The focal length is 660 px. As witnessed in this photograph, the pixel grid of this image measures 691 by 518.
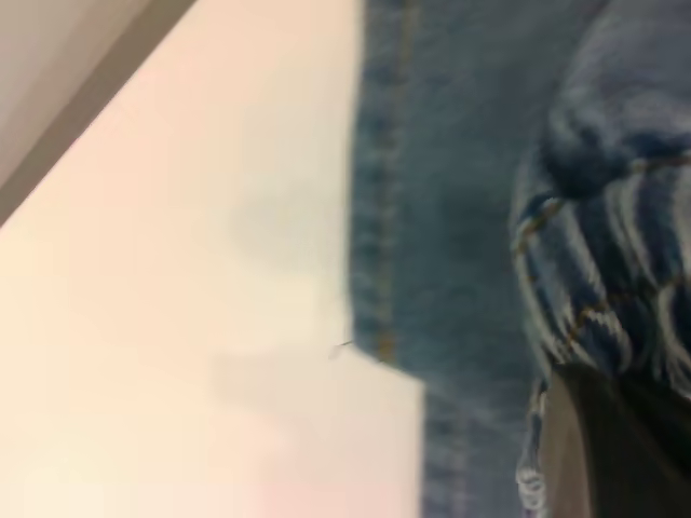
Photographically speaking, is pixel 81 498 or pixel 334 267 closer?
pixel 334 267

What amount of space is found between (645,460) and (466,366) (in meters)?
0.15

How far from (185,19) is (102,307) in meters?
0.15

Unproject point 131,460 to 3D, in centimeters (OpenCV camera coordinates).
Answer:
(-11.8, 10.3, 35.3)

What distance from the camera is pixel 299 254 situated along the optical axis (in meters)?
0.27

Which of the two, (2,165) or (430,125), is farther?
(2,165)

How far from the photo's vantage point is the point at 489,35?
21.0cm

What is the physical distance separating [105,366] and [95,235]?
7.1cm

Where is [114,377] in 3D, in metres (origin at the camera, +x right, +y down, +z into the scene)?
(-0.121, 0.056, 0.338)

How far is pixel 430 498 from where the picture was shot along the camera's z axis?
0.915 ft

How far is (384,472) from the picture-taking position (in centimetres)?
28.7

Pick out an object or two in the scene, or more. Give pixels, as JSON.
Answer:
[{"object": "ruched waistband", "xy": [605, 249]}]

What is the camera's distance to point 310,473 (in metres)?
0.30

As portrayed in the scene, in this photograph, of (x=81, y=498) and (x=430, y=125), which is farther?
(x=81, y=498)

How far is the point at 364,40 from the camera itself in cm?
23.1

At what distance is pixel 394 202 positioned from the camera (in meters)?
0.24

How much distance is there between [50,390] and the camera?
36.4 centimetres

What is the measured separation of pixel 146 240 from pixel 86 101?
0.07 metres
